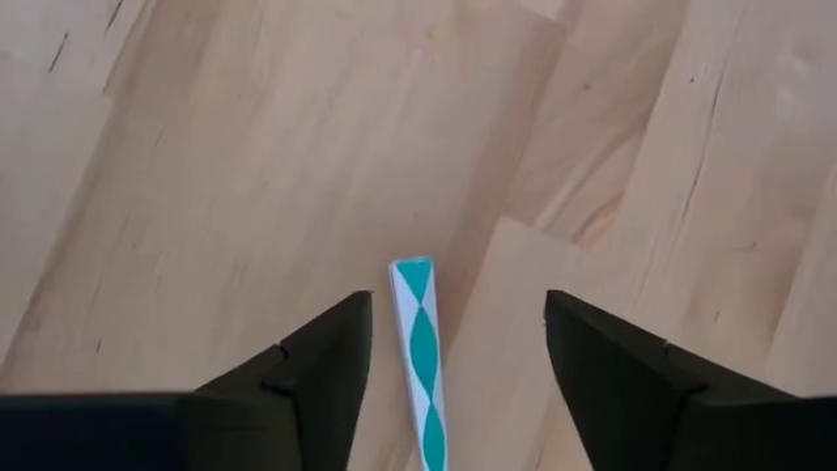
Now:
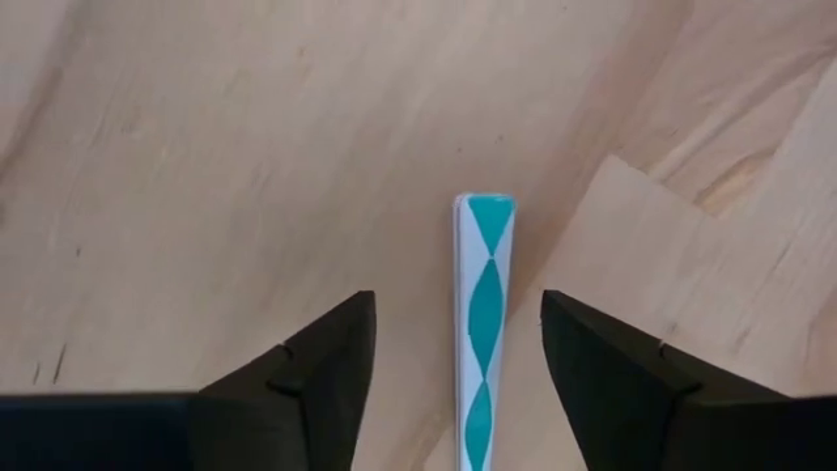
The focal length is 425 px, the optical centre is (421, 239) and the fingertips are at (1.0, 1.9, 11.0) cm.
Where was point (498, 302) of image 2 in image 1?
[432, 340]
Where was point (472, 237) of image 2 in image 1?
[404, 291]
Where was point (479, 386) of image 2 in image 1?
[428, 407]
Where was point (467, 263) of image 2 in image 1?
[403, 311]
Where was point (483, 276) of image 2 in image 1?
[416, 320]
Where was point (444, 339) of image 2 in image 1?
[394, 374]
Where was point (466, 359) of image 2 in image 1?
[414, 387]
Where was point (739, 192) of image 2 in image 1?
[603, 231]
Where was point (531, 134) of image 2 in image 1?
[439, 208]
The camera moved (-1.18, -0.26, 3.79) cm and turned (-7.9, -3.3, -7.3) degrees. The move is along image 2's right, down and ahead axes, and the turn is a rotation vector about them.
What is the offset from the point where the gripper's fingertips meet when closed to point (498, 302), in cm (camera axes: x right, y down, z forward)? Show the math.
In image 1: (432, 340)
Lens distortion: small
Corrected for the turn = (432, 340) rotated by (7.9, 3.3, 7.3) degrees = (447, 282)
Parallax in x = 447 - 498 = -51 px
Pixels from centre = 447 - 421 = 26 px
Depth = (focal length × move right - pixels from centre × move ahead) / parallax = (425 × (-1.18) - 26 × 3.79) / (-51) = (-501.5 - 98.54) / (-51) = -600.04 / (-51) = 11.8 cm
Right of the camera = (x - centre x) × depth / focal length = (498 - 421) × 11.8 / 425 = 2.1 cm
Down from the camera = (y - centre y) × depth / focal length = (302 - 239) × 11.8 / 425 = 1.7 cm
Offset = (right, down, depth) - fingertips = (2.1, 1.7, 11.8) - (1.0, 1.9, 11.0) = (1.1, -0.2, 0.8) cm
Would the fingertips close on that exact spot? maybe
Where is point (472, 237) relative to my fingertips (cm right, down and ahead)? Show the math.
In image 1: (404, 291)
Lens distortion: small
Corrected for the turn = (404, 291) rotated by (7.9, 3.3, 7.3) degrees = (426, 231)
Parallax in x = 426 - 472 = -46 px
Pixels from centre = 426 - 421 = 5 px
Depth = (focal length × move right - pixels from centre × move ahead) / parallax = (425 × (-1.18) - 5 × 3.79) / (-46) = (-501.5 - 18.95) / (-46) = -520.45 / (-46) = 11.3 cm
Right of the camera = (x - centre x) × depth / focal length = (472 - 421) × 11.3 / 425 = 1.4 cm
Down from the camera = (y - centre y) × depth / focal length = (237 - 239) × 11.3 / 425 = -0.1 cm
Offset = (right, down, depth) - fingertips = (1.4, -0.1, 11.3) - (1.0, 1.9, 11.0) = (0.4, -2.0, 0.3) cm
Would the fingertips close on that exact spot? maybe
